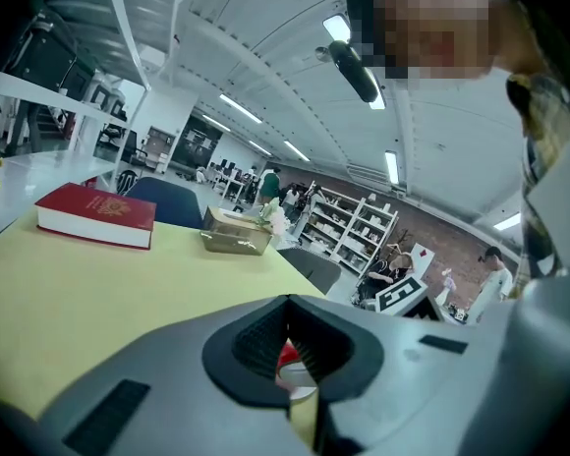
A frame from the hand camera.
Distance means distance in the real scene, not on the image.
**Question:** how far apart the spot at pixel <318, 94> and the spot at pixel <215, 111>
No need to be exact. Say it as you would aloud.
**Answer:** four hundred fifteen centimetres

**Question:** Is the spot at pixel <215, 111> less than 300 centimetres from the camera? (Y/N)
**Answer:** N

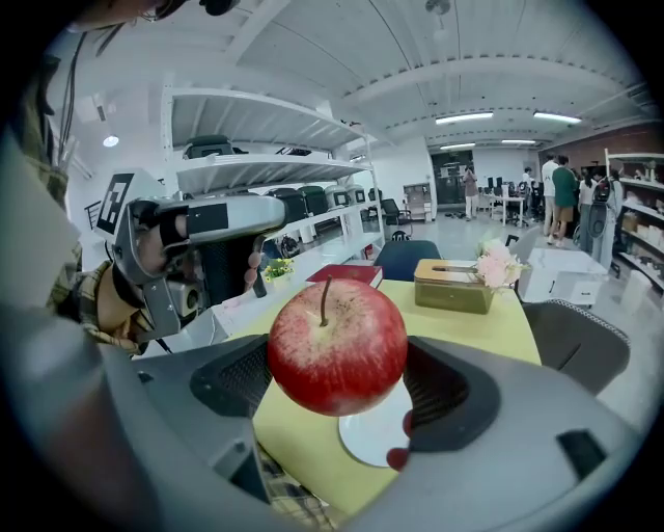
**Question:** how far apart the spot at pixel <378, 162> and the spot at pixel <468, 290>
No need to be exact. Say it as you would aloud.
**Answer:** five hundred eighty-eight centimetres

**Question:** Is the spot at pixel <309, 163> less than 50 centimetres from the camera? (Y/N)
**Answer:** N

